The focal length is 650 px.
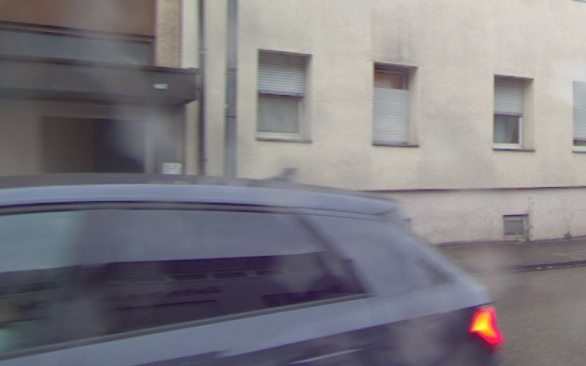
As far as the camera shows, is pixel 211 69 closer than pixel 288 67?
Yes

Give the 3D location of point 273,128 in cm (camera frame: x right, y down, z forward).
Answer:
(-27, -83, 1047)

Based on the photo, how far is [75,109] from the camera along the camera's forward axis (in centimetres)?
942

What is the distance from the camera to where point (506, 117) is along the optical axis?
1188 cm

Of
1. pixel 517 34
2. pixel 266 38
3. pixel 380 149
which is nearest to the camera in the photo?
pixel 266 38

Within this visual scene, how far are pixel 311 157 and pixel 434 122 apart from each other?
2278 millimetres

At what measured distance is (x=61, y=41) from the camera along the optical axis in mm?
9414

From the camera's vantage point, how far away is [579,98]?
12370mm

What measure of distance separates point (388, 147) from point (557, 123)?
12.1 ft

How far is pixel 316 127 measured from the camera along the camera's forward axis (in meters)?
10.3

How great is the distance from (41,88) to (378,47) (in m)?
4.90

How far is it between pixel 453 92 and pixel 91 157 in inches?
225

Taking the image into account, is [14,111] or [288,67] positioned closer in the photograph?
[14,111]

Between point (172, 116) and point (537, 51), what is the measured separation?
6673 millimetres

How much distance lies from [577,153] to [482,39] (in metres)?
2.98

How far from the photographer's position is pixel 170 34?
9633mm

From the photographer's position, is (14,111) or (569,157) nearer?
(14,111)

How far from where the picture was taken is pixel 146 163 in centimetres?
975

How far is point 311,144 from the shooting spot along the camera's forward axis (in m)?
10.2

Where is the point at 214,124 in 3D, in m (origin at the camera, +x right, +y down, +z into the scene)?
(-1.08, -0.81, 9.74)

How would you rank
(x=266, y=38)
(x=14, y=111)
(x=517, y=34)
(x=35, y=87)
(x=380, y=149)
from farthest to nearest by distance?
(x=517, y=34), (x=380, y=149), (x=266, y=38), (x=14, y=111), (x=35, y=87)

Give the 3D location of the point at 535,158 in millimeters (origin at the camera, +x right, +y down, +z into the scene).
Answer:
(4518, -424, 11649)

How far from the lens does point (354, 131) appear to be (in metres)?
10.5
